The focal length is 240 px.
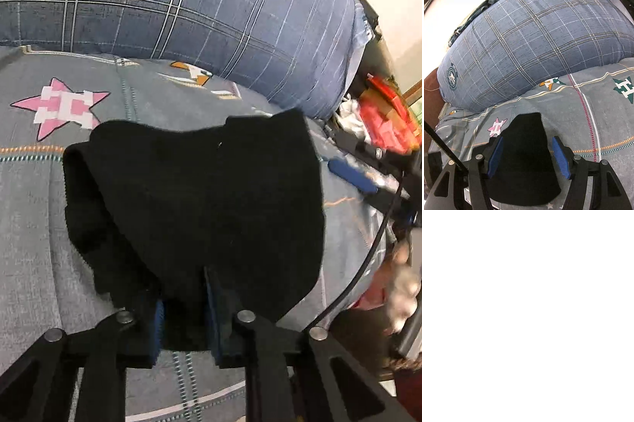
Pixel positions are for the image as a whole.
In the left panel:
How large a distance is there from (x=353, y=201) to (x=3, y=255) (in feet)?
2.00

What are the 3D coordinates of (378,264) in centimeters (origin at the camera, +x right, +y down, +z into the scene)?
(50.4, 15.7, 56.0)

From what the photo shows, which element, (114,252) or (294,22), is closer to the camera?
(114,252)

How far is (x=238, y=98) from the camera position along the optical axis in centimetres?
39.1

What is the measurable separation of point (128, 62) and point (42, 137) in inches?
7.86

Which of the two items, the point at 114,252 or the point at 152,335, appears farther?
the point at 114,252

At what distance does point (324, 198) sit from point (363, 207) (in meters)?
0.25

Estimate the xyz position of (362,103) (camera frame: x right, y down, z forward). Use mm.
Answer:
(587, -396, 693)

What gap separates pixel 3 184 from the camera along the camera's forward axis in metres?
0.12

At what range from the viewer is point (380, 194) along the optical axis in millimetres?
208

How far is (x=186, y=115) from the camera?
0.27 m

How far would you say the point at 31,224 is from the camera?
125 millimetres

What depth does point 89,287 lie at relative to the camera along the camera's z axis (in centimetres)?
13.3

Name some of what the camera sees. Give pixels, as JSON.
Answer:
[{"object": "plaid pillow", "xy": [129, 2]}]

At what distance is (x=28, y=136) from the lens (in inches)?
5.74

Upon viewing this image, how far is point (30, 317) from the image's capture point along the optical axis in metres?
0.10

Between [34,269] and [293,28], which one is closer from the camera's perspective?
[34,269]

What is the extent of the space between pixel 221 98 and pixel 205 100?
0.05 metres
